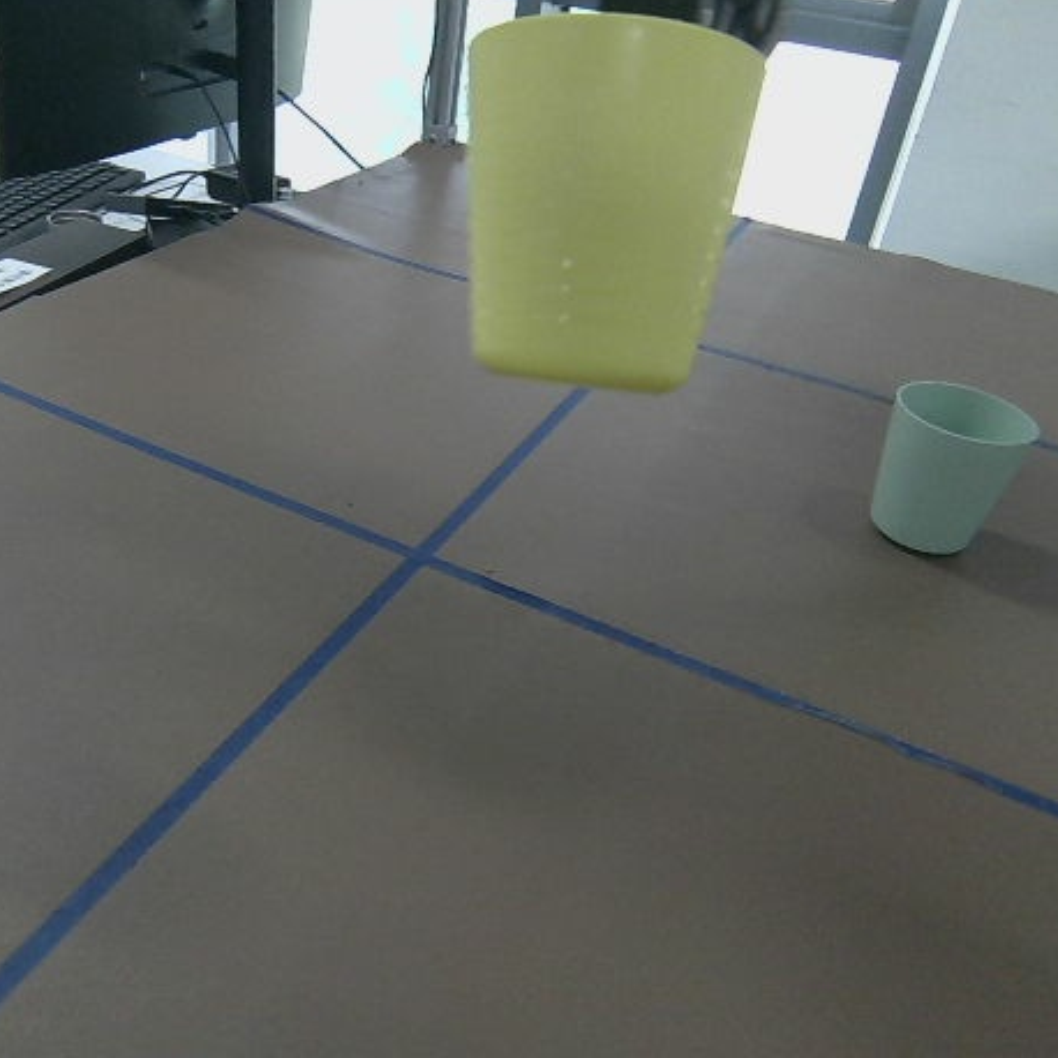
> Tell me the distance between the camera and the green cup near (959, 440).
601 mm
> How wide is the green cup near (959, 440), so I know how far to open the claw?
70 mm
